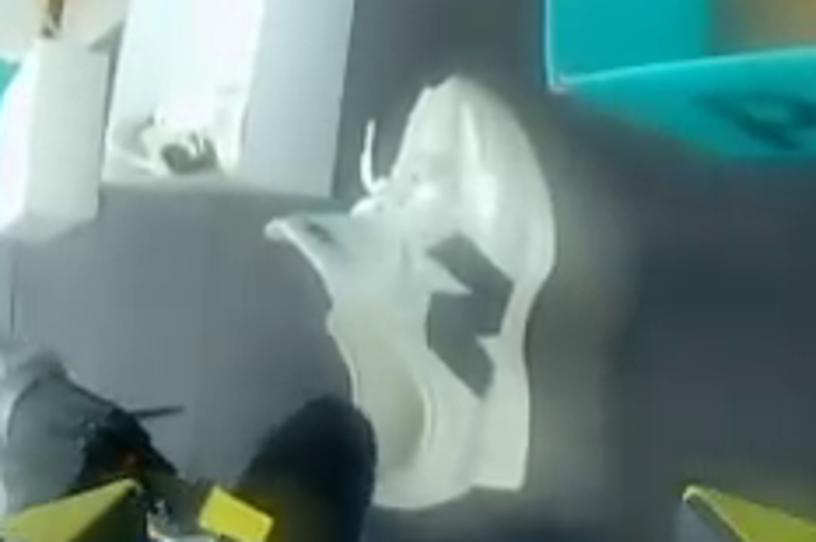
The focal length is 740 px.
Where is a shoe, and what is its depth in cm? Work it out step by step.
Position in the image: (432, 267)
Edges: (391, 168), (519, 482)
Size in pixels = √((519 - 391)² + (482 - 168)²) = 339 px
Physical size ≈ 22.5 cm
Distance = focal length × physical size / size in pixels = 740 × 22.5 / 339 = 49.1 cm
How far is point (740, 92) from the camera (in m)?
0.260
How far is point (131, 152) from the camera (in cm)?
82.2
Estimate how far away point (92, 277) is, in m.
1.183
